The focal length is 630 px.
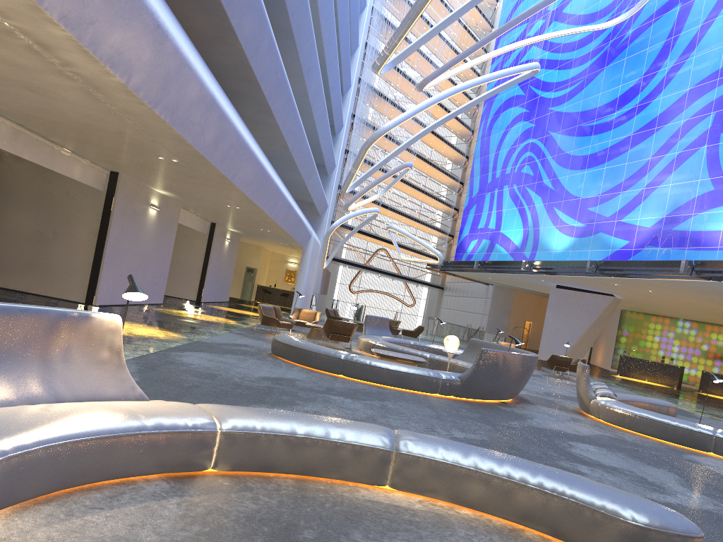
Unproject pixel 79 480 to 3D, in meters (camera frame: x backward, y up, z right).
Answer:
(-3.65, -1.10, -1.65)

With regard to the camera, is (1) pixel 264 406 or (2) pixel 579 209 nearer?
(1) pixel 264 406

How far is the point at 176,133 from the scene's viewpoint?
9884 millimetres

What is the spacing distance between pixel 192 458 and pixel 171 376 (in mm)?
3962

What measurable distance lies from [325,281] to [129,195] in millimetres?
34757

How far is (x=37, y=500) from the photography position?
348 centimetres

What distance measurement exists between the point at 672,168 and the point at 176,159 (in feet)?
65.9

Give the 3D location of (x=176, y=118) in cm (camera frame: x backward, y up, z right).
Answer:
(-939, 262, -278)

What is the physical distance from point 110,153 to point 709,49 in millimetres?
22301

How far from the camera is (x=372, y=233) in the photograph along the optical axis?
48936 millimetres

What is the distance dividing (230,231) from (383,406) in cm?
2205

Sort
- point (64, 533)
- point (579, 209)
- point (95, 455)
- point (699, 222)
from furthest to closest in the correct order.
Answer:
point (579, 209) → point (699, 222) → point (95, 455) → point (64, 533)

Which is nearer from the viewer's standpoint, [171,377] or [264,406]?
[264,406]

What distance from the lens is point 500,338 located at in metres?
41.0

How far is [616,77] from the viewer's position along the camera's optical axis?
2891 centimetres

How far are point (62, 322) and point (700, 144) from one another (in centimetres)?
2481

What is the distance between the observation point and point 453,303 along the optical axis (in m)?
56.1

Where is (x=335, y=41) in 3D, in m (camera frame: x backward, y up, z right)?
(-26.25, 10.51, -1.08)

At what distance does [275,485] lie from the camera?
4.52 metres

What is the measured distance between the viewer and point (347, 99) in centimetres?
3930

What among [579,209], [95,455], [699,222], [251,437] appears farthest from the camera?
[579,209]

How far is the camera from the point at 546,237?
31958 millimetres

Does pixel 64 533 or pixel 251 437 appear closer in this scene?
pixel 64 533
